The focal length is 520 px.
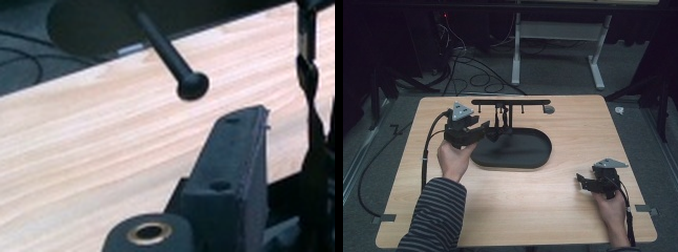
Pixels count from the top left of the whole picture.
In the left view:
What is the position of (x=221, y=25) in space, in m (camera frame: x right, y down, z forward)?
(0.050, -0.092, 0.471)

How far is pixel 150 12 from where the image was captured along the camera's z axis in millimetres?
166

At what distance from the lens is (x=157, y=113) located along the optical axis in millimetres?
405

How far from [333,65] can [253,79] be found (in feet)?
0.23

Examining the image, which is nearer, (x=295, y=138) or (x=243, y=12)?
(x=243, y=12)

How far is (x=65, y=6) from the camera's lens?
0.15m

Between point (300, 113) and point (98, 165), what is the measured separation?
14.9cm

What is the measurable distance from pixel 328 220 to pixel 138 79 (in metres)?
0.24

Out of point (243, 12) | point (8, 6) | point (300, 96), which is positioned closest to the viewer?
point (243, 12)

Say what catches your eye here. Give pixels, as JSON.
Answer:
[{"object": "thin black strap", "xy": [312, 91]}]

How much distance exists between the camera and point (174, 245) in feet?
0.22

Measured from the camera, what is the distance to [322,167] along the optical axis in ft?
0.70

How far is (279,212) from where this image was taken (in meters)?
0.31

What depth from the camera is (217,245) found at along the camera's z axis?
0.249ft

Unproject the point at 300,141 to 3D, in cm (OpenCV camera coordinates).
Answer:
(9.5, 1.1, 36.3)

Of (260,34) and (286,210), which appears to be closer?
(286,210)

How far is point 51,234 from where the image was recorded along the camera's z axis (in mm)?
347

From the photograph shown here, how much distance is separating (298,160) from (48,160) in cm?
17.4
